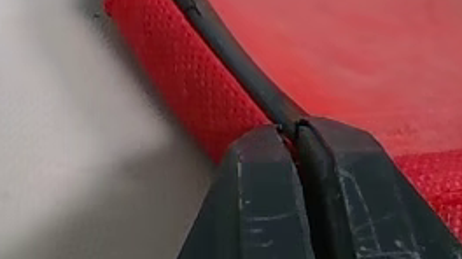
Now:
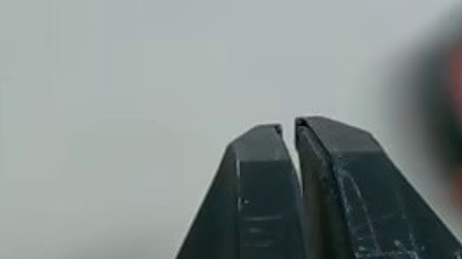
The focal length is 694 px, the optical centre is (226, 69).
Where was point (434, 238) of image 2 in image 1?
on the gripper
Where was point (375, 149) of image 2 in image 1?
on the gripper
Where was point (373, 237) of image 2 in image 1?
on the gripper
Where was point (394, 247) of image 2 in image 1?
on the gripper
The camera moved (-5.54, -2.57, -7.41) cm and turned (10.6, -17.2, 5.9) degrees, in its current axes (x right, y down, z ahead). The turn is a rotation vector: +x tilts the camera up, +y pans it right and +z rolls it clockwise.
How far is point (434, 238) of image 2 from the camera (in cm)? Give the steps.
Match in image 1: it moves with the camera, so can't triangulate
Depth by eye ≈ 7.0 cm
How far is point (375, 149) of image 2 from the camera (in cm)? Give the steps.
Match in image 1: it moves with the camera, so can't triangulate
Depth by eye ≈ 8.3 cm
